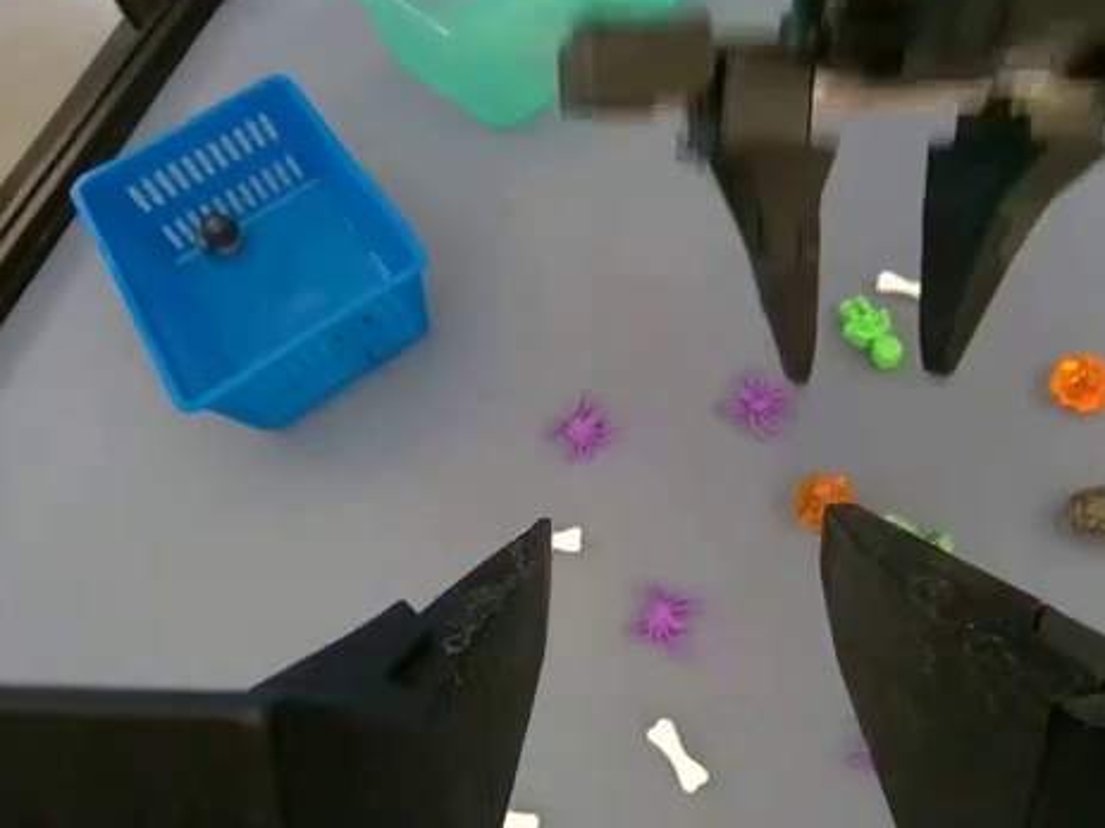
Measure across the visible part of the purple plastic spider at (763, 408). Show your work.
Real size ≈ 2.5 cm
Edges: (730, 392), (783, 418)
Size in the image = √((783 − 730)² + (418 − 392)²) = 59 px
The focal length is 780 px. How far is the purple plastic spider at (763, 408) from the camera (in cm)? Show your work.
Distance = focal length × real size / size in the image = 780 × 2.5 / 59 = 33.1 cm
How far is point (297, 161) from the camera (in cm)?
40.2
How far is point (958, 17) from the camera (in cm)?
16.9
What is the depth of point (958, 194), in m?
0.23
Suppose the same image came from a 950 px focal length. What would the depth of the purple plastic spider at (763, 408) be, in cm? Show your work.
Distance = focal length × real size / size in the image = 950 × 2.5 / 59 = 40.3 cm
